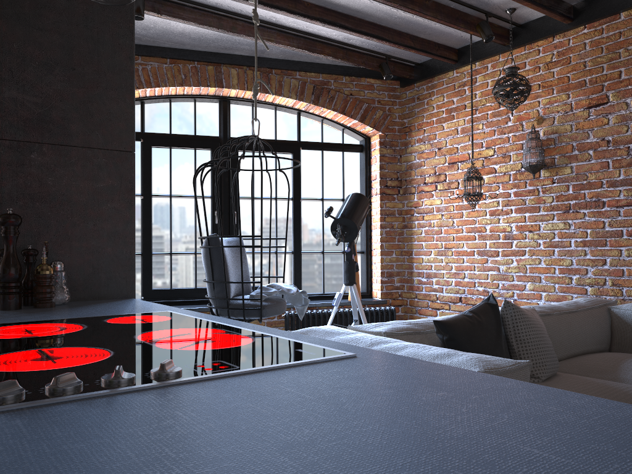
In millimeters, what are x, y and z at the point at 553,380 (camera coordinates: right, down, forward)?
(1072, 632, 2472)

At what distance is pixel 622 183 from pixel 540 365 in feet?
6.00

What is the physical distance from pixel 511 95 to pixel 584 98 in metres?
0.50

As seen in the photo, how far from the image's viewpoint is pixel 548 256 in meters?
4.09

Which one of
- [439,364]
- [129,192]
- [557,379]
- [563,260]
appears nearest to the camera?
[439,364]

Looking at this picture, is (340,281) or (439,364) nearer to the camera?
(439,364)

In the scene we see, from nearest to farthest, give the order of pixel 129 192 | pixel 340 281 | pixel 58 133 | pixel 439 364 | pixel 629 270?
1. pixel 439 364
2. pixel 58 133
3. pixel 129 192
4. pixel 629 270
5. pixel 340 281

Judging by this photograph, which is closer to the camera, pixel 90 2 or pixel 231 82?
pixel 90 2

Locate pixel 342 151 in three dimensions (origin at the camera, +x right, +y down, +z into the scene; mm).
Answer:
(267, -886, 5449)

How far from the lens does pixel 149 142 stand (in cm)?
486

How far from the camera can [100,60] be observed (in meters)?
1.82

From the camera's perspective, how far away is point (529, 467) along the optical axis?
0.40 metres

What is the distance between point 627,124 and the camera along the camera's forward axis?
363cm

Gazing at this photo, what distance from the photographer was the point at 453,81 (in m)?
4.82

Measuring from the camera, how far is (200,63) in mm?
4751

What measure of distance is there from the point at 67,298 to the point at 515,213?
3561 mm

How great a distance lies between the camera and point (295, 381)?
2.17 ft

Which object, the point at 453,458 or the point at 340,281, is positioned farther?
the point at 340,281

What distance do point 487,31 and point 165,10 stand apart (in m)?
2.28

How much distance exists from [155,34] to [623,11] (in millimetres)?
3400

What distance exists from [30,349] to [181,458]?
0.59m

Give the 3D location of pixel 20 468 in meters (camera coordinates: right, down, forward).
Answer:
(-0.22, 0.17, 0.40)

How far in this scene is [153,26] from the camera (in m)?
4.20
